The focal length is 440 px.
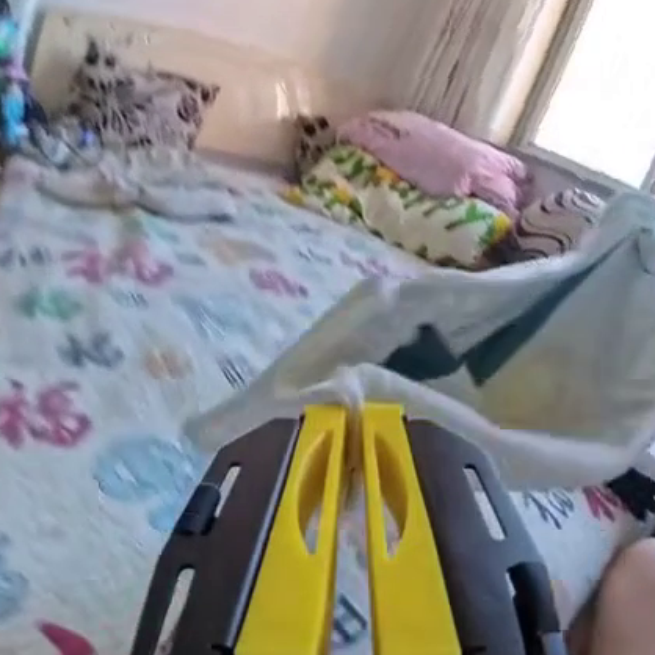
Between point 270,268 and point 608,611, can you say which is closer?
point 608,611

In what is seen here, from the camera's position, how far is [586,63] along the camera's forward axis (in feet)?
6.338

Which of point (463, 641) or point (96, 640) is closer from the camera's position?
point (463, 641)

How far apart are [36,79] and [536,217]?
2.264 m

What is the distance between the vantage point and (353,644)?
12.16 inches

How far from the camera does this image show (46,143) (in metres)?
1.458

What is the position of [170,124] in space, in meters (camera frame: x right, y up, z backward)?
(-0.716, 0.934, -1.851)

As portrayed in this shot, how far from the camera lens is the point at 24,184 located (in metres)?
1.186

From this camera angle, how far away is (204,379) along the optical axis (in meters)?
0.589

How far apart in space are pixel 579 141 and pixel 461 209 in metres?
1.007

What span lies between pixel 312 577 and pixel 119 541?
0.360 m

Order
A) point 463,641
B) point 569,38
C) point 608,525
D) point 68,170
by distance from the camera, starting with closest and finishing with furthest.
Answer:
point 463,641 → point 608,525 → point 68,170 → point 569,38

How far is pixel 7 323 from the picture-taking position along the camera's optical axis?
58.4 cm

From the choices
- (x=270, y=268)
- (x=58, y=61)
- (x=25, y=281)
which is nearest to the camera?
(x=25, y=281)

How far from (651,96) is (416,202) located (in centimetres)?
140.3

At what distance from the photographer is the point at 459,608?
0.198ft

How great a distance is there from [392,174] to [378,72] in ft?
3.695

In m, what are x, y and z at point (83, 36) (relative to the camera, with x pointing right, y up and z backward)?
(-1.122, 1.368, -1.635)

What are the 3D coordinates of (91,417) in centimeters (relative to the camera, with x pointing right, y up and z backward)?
(-28.1, -9.8, -47.2)

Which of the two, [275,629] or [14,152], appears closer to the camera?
[275,629]

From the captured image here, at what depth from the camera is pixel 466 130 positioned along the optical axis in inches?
88.19

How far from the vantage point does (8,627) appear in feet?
0.750

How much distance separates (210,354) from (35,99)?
6.168ft
